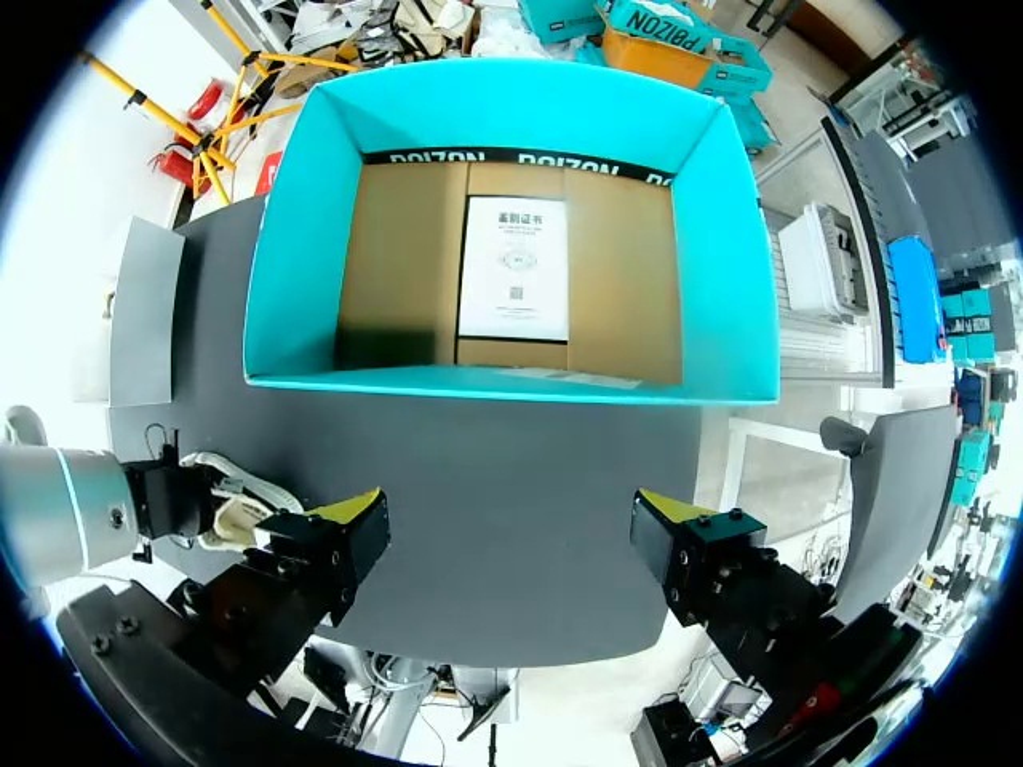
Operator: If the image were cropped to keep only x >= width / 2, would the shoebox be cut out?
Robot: No
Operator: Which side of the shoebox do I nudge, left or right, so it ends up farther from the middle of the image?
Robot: Left
